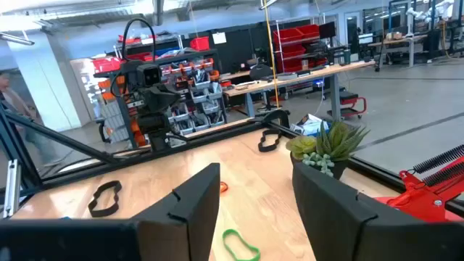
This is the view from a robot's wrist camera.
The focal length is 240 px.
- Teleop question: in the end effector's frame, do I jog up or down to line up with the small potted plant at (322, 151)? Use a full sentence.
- To aim directly at the small potted plant at (322, 151), the end effector must shift, in its own frame, down.
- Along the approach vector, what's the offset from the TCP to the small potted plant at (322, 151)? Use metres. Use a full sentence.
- The gripper's remaining advance to be level with the small potted plant at (322, 151) is 0.253 metres.
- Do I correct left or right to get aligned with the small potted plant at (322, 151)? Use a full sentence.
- From the hand's current position, the small potted plant at (322, 151) is to the right.
